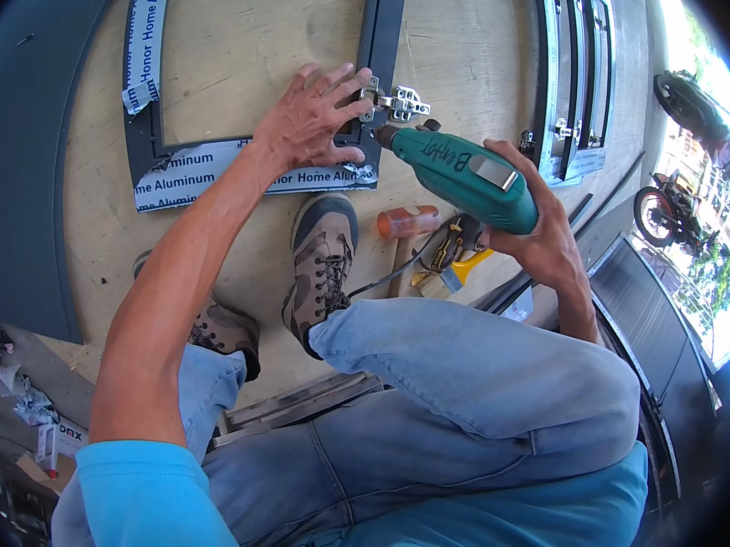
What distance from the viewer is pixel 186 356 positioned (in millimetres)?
293

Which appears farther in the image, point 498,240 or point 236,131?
point 236,131

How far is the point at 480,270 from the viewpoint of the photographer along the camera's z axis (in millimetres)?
674

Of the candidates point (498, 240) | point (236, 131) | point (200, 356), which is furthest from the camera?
point (200, 356)

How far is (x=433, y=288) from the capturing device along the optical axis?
1.923 feet

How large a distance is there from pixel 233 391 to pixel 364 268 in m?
0.299

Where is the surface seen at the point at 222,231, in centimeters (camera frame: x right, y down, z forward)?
(-11.4, -3.4, 20.3)

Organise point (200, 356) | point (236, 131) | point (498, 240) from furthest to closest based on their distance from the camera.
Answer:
point (200, 356)
point (236, 131)
point (498, 240)

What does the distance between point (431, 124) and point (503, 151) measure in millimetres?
86

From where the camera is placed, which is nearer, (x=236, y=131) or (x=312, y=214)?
(x=236, y=131)

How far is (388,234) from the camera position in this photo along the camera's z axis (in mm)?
416

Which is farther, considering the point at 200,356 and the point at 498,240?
the point at 200,356

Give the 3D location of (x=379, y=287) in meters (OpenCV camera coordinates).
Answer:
(0.028, 0.028, 0.548)

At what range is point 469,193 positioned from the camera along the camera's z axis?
0.203 m

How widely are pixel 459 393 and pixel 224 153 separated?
348mm

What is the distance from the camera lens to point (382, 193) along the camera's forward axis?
425 millimetres

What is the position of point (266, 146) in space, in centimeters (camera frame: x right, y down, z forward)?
(-10.1, -13.2, 25.6)

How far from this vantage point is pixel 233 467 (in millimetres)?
243

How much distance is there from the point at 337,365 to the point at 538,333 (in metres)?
0.259

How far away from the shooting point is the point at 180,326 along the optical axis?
15.0 centimetres

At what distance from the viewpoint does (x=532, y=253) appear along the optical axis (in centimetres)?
20.0

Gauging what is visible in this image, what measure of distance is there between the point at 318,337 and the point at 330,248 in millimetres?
119

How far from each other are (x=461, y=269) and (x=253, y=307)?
42.5 cm
